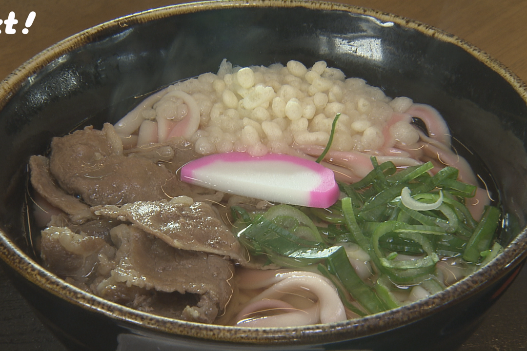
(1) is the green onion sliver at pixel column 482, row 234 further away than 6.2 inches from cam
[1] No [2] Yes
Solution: 2
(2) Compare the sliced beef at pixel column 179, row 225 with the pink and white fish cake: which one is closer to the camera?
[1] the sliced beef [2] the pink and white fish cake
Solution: 1
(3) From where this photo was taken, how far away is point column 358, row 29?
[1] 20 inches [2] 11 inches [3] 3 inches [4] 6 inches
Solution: 2
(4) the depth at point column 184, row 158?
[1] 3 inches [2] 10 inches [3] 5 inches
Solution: 2
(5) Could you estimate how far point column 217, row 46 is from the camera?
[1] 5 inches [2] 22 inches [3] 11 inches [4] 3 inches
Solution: 3
